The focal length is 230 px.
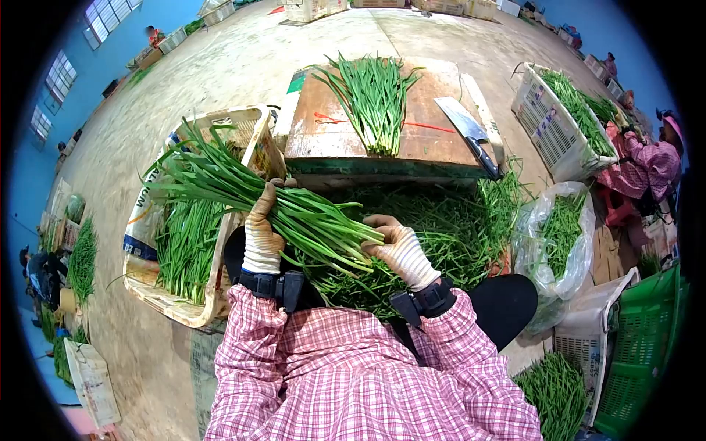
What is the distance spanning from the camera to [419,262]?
339 mm

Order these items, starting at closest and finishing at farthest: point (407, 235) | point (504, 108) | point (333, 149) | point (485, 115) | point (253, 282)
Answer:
1. point (253, 282)
2. point (407, 235)
3. point (333, 149)
4. point (485, 115)
5. point (504, 108)

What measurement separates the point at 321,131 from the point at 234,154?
461 mm

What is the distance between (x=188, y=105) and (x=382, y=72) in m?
1.588

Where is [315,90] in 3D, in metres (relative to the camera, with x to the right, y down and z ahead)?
(-0.104, -0.394, 0.564)

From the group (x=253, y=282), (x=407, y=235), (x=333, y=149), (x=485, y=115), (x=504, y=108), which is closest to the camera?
(x=253, y=282)

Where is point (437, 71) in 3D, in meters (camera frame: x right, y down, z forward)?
(0.294, -0.530, 0.603)

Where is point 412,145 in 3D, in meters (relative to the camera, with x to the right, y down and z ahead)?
(0.140, -0.185, 0.487)

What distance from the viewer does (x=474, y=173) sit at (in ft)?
2.051

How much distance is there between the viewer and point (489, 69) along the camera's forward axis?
123.1cm

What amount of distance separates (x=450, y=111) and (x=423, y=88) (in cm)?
12.2

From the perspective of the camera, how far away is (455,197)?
27.20 inches

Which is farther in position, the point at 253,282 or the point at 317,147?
the point at 317,147

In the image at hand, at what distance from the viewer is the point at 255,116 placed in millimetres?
629

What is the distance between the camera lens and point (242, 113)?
634 millimetres

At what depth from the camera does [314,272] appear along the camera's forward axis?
725 mm

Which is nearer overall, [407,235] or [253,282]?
[253,282]

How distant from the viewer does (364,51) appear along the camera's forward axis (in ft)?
4.306

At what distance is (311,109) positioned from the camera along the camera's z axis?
1.760ft

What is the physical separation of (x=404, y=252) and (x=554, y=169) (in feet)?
3.959

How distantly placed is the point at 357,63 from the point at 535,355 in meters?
1.353

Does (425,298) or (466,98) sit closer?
(425,298)

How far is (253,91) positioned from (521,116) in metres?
1.714
